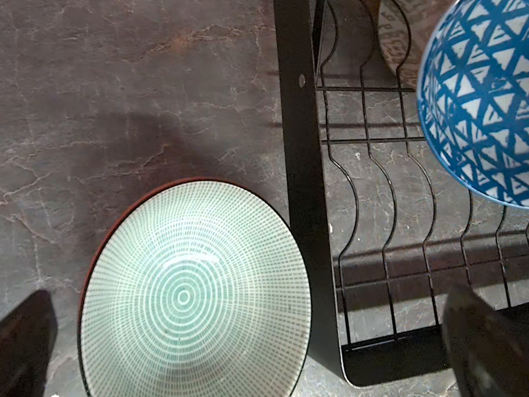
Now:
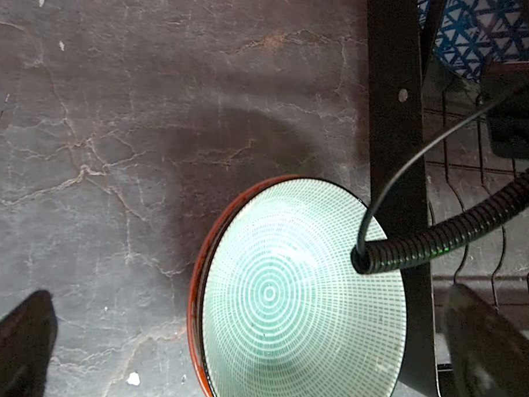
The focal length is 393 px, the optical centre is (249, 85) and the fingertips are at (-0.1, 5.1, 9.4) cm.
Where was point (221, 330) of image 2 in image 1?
[127, 343]
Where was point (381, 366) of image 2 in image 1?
[289, 355]
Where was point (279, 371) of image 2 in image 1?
[194, 373]
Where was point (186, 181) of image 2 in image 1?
[96, 197]
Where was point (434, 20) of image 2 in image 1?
out of view
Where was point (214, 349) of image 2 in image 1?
[112, 364]
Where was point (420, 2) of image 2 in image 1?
out of view
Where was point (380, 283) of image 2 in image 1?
[288, 272]
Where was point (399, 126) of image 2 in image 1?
[301, 112]
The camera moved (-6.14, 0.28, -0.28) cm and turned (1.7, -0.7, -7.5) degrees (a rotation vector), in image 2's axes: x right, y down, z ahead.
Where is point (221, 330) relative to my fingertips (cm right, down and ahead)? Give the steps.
Same point in image 1: (127, 343)
Lens distortion: small
Corrected for the turn = (127, 343) rotated by (-1.7, 0.7, 7.5) degrees = (96, 341)
Parallax in x = 96 - 221 = -125 px
Pixels from centre = 96 - 249 = -153 px
Depth = (focal length * move right - pixels from centre * move ahead) / parallax = (393 * (-6.14) - (-153) * (-0.28)) / (-125) = (-2413.02 - 42.84) / (-125) = -2455.86 / (-125) = 19.6 cm
Right of the camera ~ -1.4 cm
Down from the camera ~ 11.4 cm
Offset = (right, down, depth) - fingertips = (-1.4, 11.4, 19.6) - (-0.1, 5.1, 9.4) = (-1.3, 6.3, 10.2) cm
Between the fingers? no
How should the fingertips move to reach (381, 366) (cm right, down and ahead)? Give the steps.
Same point in image 1: (289, 355)
Lens distortion: small
Corrected for the turn = (289, 355) rotated by (-1.7, 0.7, 7.5) degrees = (258, 376)
Parallax in x = 258 - 381 = -123 px
Pixels from centre = 258 - 249 = 9 px
Depth = (focal length * move right - pixels from centre * move ahead) / parallax = (393 * (-6.14) - 9 * (-0.28)) / (-123) = (-2413.02 - (-2.52)) / (-123) = -2410.5 / (-123) = 19.6 cm
Right of the camera ~ 6.6 cm
Down from the camera ~ 13.1 cm
Offset = (right, down, depth) - fingertips = (6.6, 13.1, 19.6) - (-0.1, 5.1, 9.4) = (6.7, 8.0, 10.2) cm
Between the fingers? no
